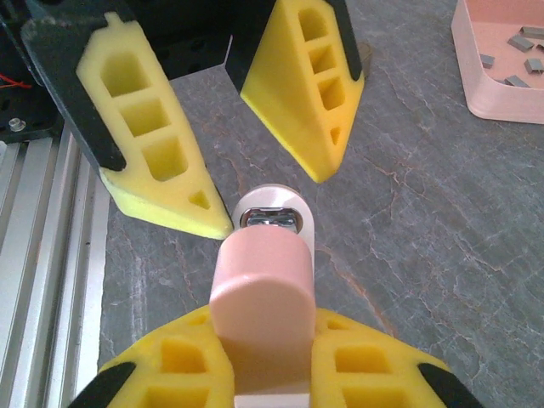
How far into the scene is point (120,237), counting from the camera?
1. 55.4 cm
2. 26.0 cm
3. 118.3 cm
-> 2.
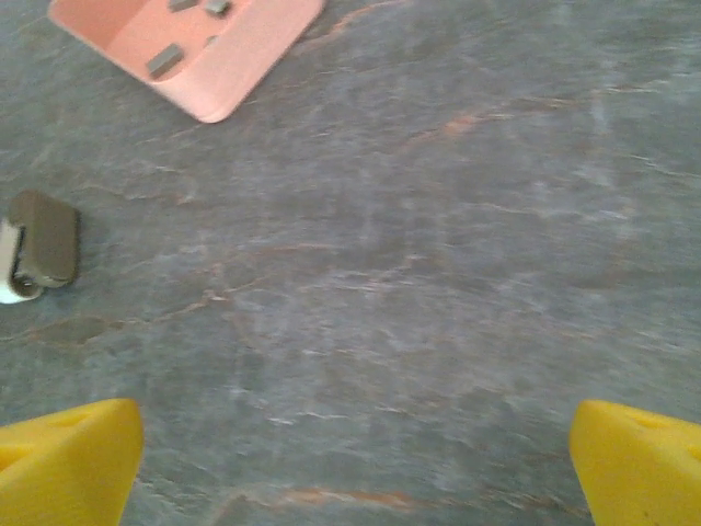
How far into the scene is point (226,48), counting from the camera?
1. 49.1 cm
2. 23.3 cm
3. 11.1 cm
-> 2.
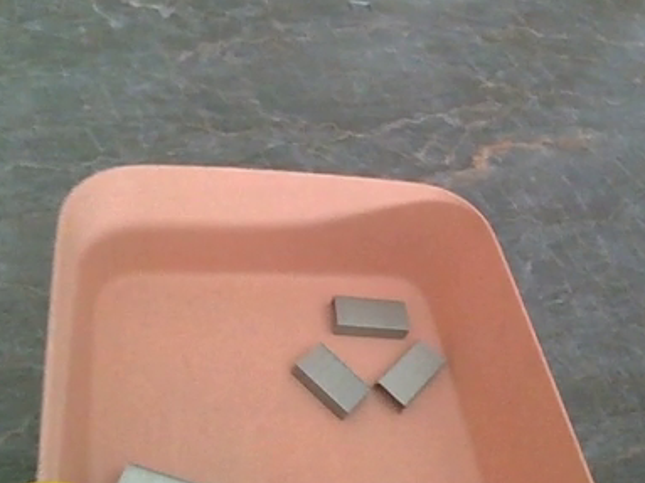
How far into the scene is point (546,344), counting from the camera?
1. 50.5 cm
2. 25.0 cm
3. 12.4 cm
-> 2.
